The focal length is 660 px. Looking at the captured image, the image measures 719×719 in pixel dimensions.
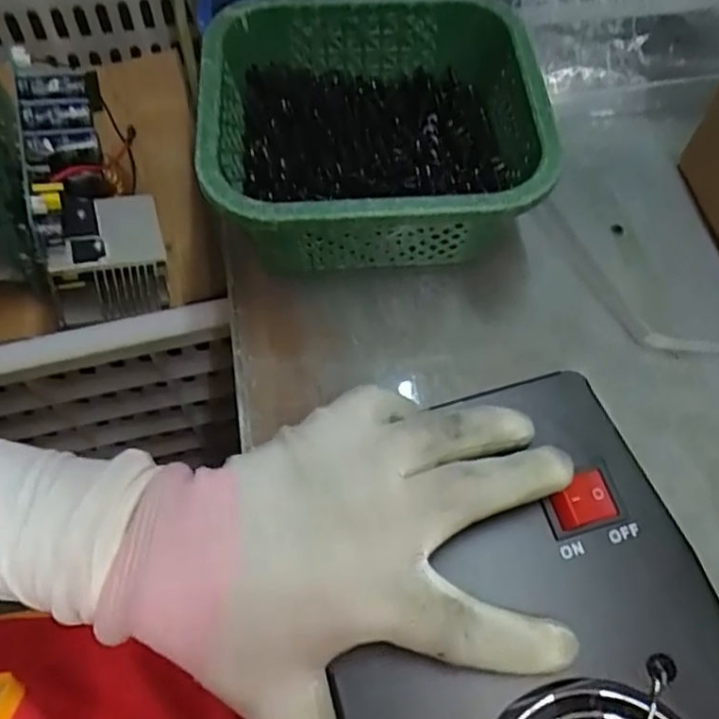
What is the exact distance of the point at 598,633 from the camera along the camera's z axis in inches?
9.74

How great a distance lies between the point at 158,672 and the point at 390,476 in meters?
0.235

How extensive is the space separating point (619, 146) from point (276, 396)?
10.16 inches

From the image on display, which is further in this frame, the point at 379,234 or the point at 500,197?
the point at 379,234

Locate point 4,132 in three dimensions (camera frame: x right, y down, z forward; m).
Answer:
(-0.257, -0.164, 0.477)

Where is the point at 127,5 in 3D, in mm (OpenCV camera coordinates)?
(-250, -382, 704)

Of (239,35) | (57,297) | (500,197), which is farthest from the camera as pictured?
(57,297)

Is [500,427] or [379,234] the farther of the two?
[379,234]

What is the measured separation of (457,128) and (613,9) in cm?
12.6

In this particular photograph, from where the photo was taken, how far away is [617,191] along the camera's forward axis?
1.243 ft

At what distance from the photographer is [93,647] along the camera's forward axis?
38.7 cm

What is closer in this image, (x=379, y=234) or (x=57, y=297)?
(x=379, y=234)

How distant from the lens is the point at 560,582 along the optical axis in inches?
10.09

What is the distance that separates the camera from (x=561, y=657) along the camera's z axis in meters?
0.235

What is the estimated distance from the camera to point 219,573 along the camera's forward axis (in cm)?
23.3

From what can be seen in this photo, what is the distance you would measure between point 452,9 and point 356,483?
0.274 m

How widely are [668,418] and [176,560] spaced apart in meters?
0.237

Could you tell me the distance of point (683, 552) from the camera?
0.266m

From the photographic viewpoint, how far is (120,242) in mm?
446

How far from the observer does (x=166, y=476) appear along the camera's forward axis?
26.2cm

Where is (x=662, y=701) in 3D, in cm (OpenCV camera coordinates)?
(10.8, 12.2, 23.5)

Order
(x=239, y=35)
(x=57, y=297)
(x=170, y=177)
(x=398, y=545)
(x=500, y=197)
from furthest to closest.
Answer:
(x=170, y=177) > (x=57, y=297) > (x=239, y=35) > (x=500, y=197) > (x=398, y=545)

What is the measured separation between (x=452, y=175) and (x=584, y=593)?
0.694ft
